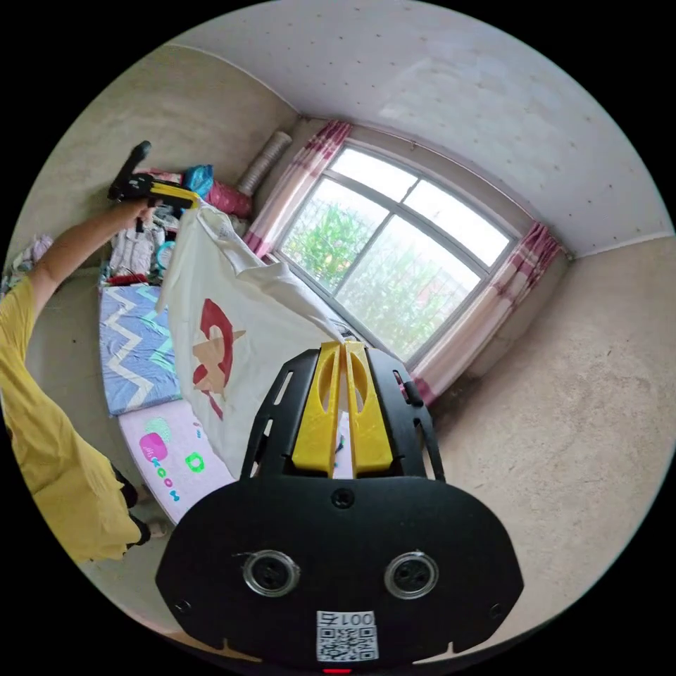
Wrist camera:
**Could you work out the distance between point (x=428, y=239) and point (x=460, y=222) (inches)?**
Approximately 14.5 in.

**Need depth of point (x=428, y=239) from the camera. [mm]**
Point (x=428, y=239) sits about 1640 mm away.

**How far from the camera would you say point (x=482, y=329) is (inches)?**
Point (x=482, y=329) sits about 52.4 in away.

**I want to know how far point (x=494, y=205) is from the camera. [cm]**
Maybe 115.1 cm.

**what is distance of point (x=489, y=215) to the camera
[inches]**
I'd estimate 49.6 in.

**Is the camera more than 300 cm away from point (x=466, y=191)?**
No.

